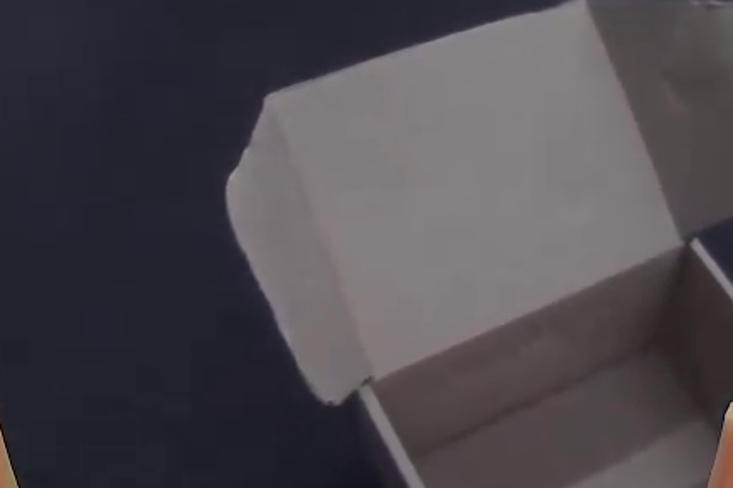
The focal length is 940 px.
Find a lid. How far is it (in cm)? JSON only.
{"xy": [438, 189], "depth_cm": 39.2}
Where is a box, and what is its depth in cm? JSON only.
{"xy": [465, 211], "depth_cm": 39.4}
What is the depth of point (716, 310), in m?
0.41
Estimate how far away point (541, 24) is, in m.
0.40
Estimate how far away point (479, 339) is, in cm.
39.6
